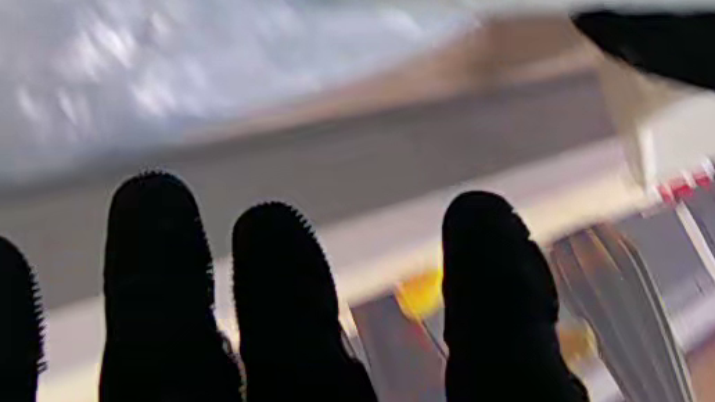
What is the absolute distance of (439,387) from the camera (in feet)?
1.72

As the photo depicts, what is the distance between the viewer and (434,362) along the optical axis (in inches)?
20.92

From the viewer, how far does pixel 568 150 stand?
746 millimetres

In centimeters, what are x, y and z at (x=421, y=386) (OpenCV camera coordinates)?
(4.3, 12.3, 52.0)

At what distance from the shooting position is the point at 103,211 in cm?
44.5

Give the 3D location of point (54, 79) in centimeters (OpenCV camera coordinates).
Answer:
(-11.7, -4.7, 28.7)

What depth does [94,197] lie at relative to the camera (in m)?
0.45

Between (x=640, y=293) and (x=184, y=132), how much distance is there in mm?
453

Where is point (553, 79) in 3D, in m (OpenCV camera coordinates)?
(0.202, -0.126, 0.783)

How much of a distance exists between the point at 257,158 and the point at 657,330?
16.30 inches

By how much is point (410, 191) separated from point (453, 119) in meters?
0.10

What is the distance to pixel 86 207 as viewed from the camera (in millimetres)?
441

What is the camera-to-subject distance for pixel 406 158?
0.61m

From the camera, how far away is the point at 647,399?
2.162ft

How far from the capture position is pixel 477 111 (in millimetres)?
693
